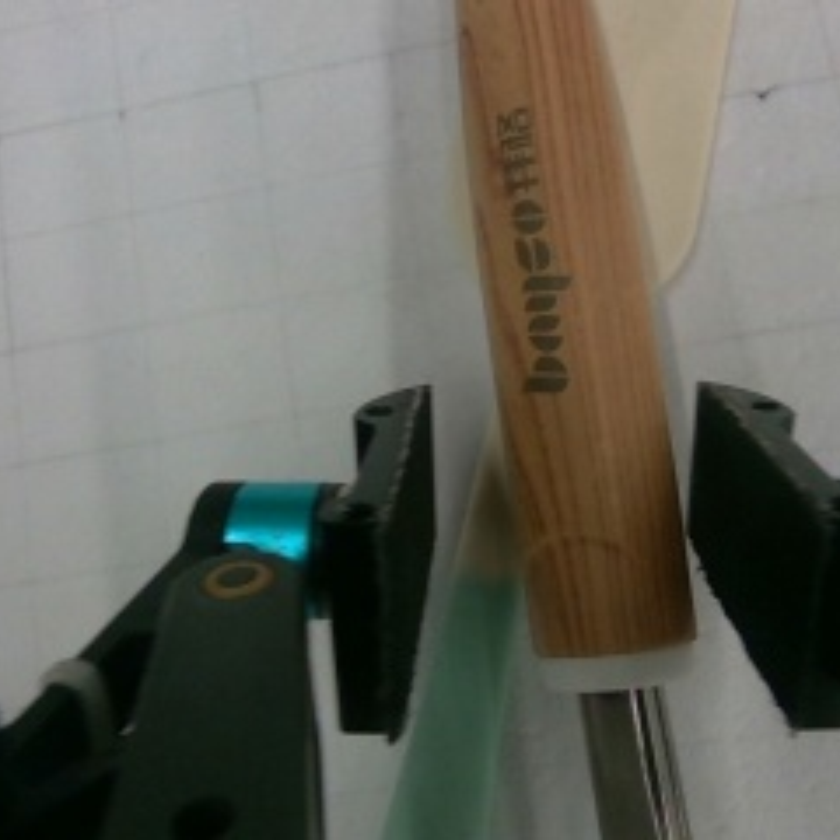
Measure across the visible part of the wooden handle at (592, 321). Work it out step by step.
True span ≈ 2.0 cm
Endpoints: (492, 334), (648, 314)
Span in pixels = √((648 - 492)² + (334 - 314)²) = 157 px
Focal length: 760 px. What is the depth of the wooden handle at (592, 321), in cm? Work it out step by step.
Depth = focal length × true span / span in pixels = 760 × 2.0 / 157 = 9.7 cm
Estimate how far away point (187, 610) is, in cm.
6.2
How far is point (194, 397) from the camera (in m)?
0.125
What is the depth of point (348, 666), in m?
0.071
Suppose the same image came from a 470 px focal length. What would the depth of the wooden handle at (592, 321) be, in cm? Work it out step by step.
Depth = focal length × true span / span in pixels = 470 × 2.0 / 157 = 6.0 cm
